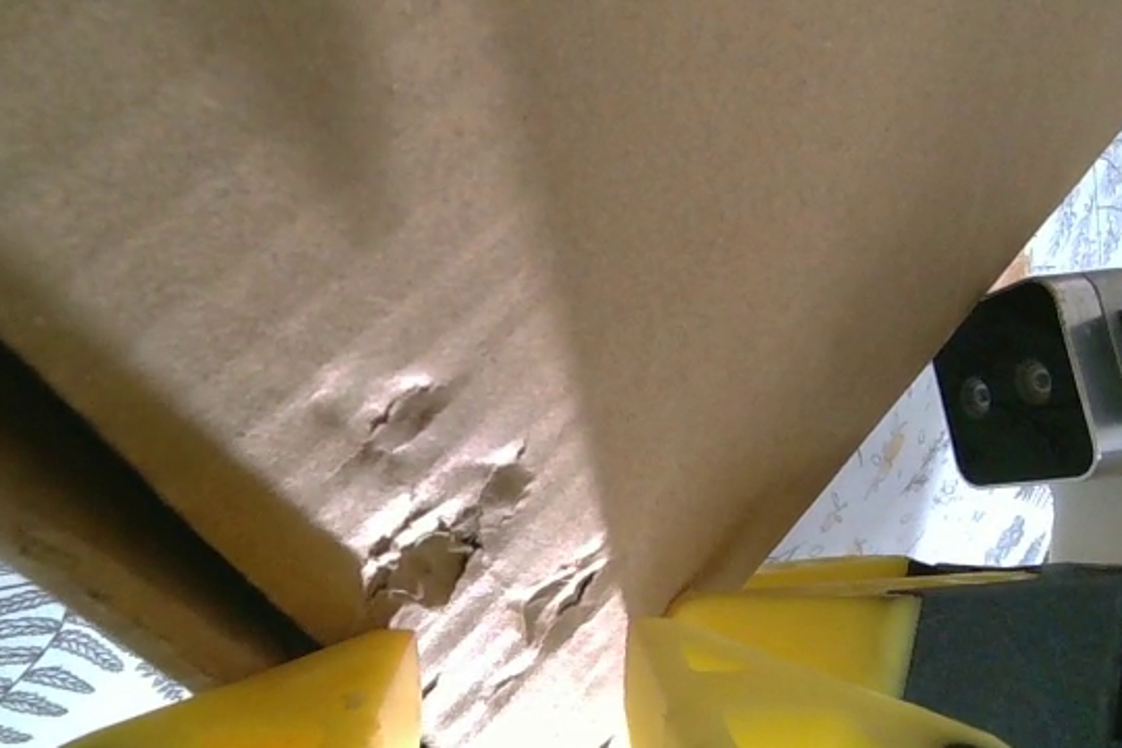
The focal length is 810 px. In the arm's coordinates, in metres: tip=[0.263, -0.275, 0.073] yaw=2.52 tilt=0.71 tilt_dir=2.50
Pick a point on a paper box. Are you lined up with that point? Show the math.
Paper box: at (522, 140)
Spot straight below the gripper: (468, 615)
Gap right in the image ≈ 0.005 m
Gap up in the image ≈ 0.058 m
Image right, in the arm's axes = (cos(yaw), sin(yaw)) = (cos(2.52), sin(2.52)) = (-0.813, 0.582)
Image up, in the arm's axes = (-sin(yaw), cos(yaw)) = (-0.582, -0.813)
Move = gap right × image right + gap up × image up = 0.005 × (-0.813, 0.582) + 0.058 × (-0.582, -0.813) = (-0.038, -0.044) m
Goal = tip + move = (0.263, -0.275) + (-0.038, -0.044) = (0.225, -0.319) m
Length of the move = √((-0.038)² + (-0.044)²) = 0.058 m
Lined up (within 0.02 m)? 0.058 ≥ 0.02, so no
